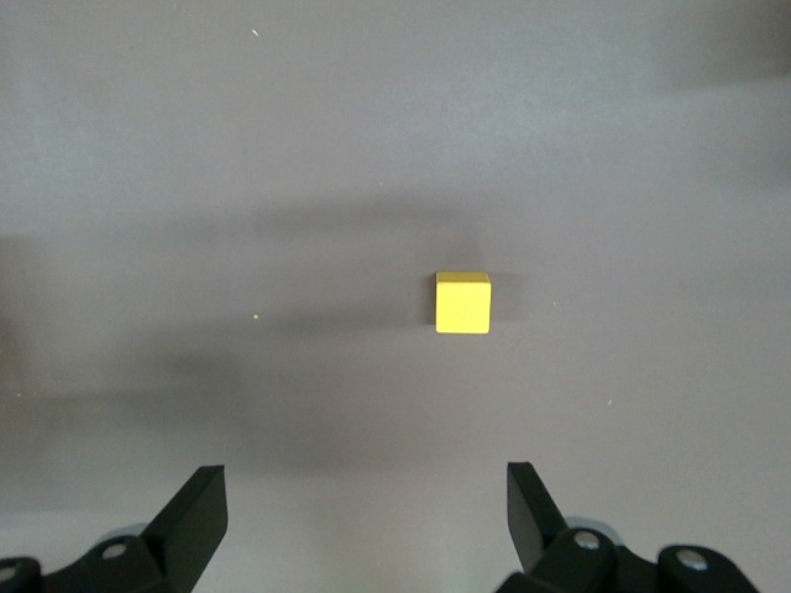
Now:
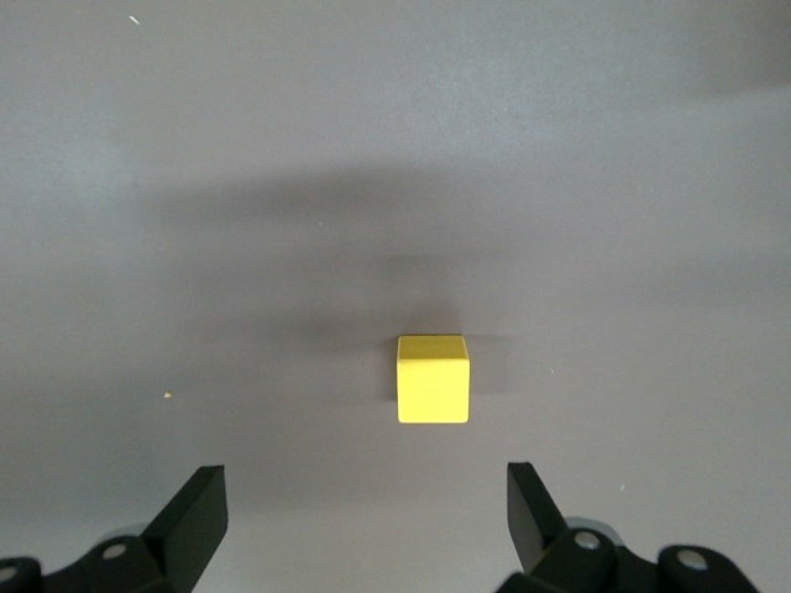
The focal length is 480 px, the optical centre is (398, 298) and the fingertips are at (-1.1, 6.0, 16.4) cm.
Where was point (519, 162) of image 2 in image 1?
[531, 138]
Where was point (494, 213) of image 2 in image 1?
[512, 177]
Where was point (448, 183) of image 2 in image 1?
[476, 154]
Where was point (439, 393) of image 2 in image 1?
[467, 309]
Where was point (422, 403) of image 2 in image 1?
[454, 316]
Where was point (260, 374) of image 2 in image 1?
[328, 302]
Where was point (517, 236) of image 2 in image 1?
[529, 196]
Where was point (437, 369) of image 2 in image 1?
[466, 289]
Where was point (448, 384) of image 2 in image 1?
[474, 302]
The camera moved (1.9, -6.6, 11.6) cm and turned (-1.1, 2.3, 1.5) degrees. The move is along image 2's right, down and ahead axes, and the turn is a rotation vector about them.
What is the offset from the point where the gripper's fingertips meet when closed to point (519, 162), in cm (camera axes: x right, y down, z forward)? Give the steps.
Same point in image 1: (531, 138)
Lens distortion: small
With the camera's turn undone = (531, 138) rotated by (1.1, -2.3, -1.5) degrees = (507, 126)
Shift in y = 126 - 162 = -36 px
Pixels from centre = 126 - 298 = -172 px
Depth = (focal length · move down - pixels from centre · move ahead) / shift = (480 · (-6.6) - (-172) · 11.6) / (-36) = (-3168 - (-1995.2)) / (-36) = -1172.8 / (-36) = 32.6 cm
Right of the camera = (x - centre x) · depth / focal length = (519 - 398) · 32.6 / 480 = 8.2 cm
Down from the camera = (y - centre y) · depth / focal length = (162 - 298) · 32.6 / 480 = -9.2 cm
Offset = (right, down, depth) - fingertips = (8.2, -9.2, 32.6) - (-1.1, 6.0, 16.4) = (9.3, -15.2, 16.2) cm
Is that point where the fingertips would close? no
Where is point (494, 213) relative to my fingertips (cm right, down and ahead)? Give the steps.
Same point in image 1: (512, 177)
Lens distortion: small
With the camera's turn undone = (512, 177) rotated by (1.1, -2.3, -1.5) degrees = (489, 166)
Shift in y = 166 - 213 = -47 px
Pixels from centre = 166 - 298 = -132 px
Depth = (focal length · move down - pixels from centre · move ahead) / shift = (480 · (-6.6) - (-132) · 11.6) / (-47) = (-3168 - (-1531.2)) / (-47) = -1636.8 / (-47) = 34.8 cm
Right of the camera = (x - centre x) · depth / focal length = (494 - 398) · 34.8 / 480 = 7.0 cm
Down from the camera = (y - centre y) · depth / focal length = (213 - 298) · 34.8 / 480 = -6.2 cm
Offset = (right, down, depth) - fingertips = (7.0, -6.2, 34.8) - (-1.1, 6.0, 16.4) = (8.1, -12.2, 18.4) cm
Is that point where the fingertips would close? no
